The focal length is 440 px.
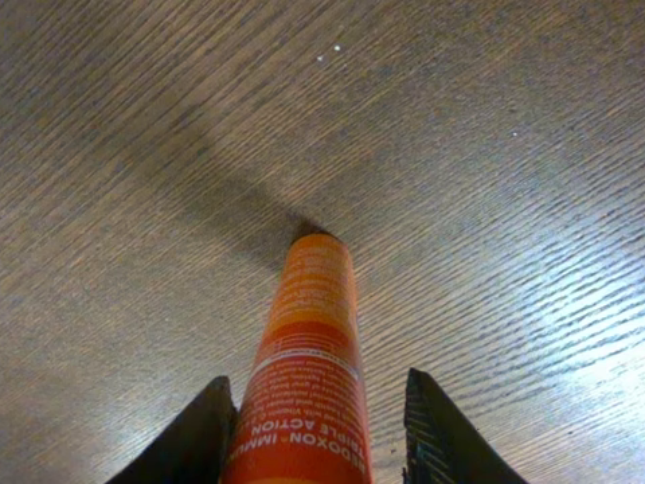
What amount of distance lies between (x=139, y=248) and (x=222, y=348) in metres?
0.058

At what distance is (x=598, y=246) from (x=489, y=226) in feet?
0.144

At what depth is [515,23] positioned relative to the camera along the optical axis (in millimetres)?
151

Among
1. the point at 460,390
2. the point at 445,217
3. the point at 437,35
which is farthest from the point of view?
the point at 460,390

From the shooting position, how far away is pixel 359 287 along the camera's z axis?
7.22 inches

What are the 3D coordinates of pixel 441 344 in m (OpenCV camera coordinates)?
(0.051, 0.045, 0.192)

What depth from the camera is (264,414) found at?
0.259 feet

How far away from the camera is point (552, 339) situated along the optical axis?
18.9cm

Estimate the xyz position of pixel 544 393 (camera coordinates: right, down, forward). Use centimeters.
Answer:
(9.9, 6.7, 19.8)

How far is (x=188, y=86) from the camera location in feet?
0.523

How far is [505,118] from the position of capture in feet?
0.528

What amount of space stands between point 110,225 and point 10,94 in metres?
0.062

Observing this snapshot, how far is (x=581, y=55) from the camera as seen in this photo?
0.154 m

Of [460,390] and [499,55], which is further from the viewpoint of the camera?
[460,390]

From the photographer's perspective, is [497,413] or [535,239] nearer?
[535,239]

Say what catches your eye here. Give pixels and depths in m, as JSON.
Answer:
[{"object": "tube", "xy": [308, 335], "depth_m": 0.100}]

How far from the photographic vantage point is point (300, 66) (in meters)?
0.157
